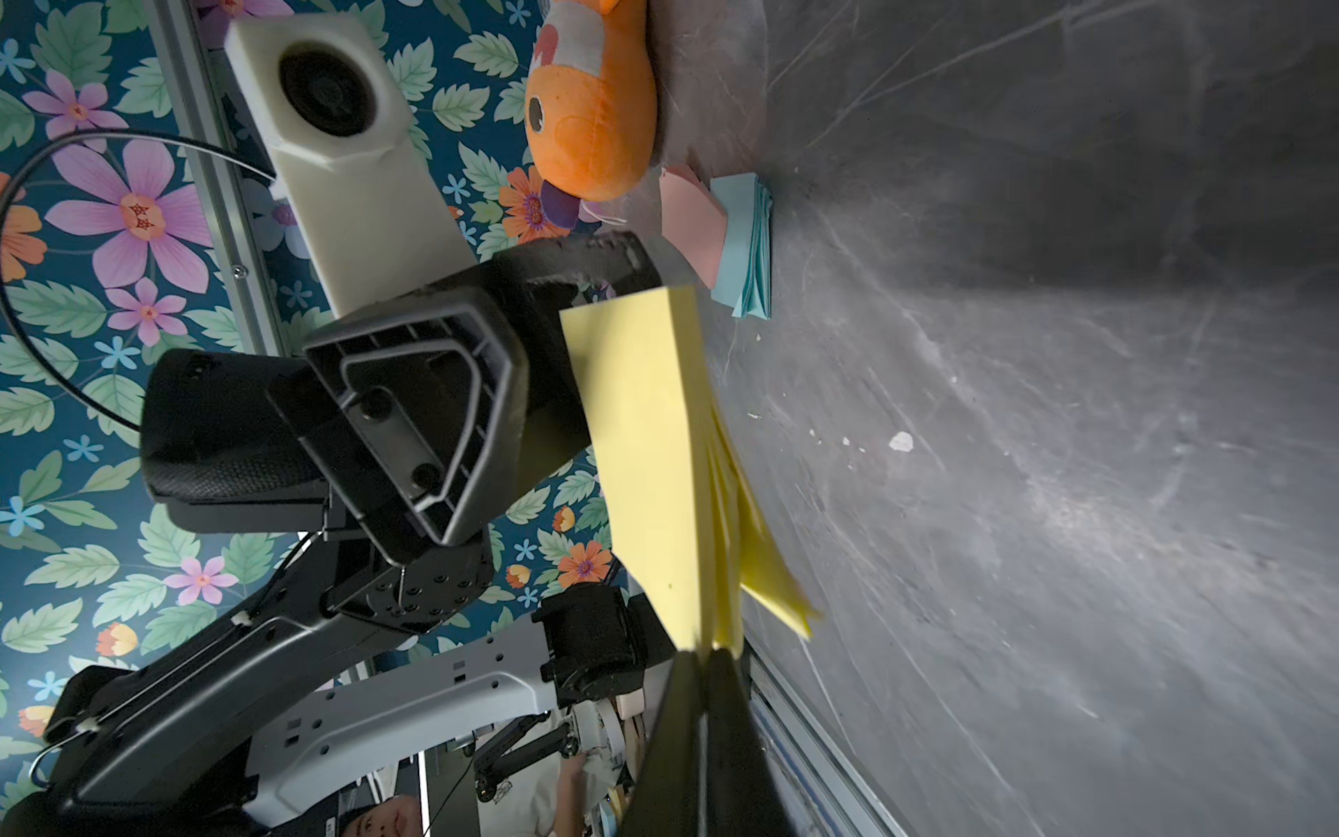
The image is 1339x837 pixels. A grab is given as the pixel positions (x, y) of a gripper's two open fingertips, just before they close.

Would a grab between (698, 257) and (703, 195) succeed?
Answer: No

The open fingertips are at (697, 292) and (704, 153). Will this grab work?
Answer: Yes

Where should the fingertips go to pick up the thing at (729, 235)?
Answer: [[700, 291], [713, 165]]

